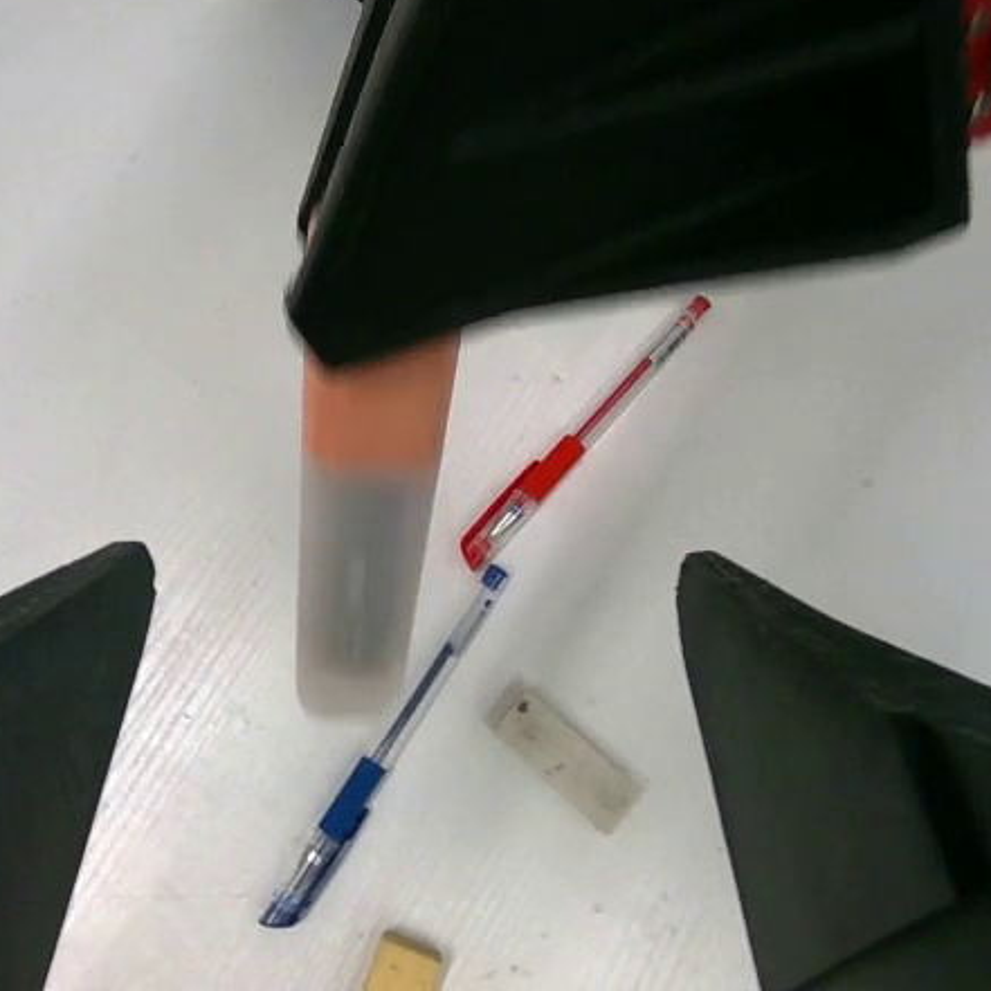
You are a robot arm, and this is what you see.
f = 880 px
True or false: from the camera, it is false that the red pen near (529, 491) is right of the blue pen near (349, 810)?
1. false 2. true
1
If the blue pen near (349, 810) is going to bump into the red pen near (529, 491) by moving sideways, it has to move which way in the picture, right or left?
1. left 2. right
2
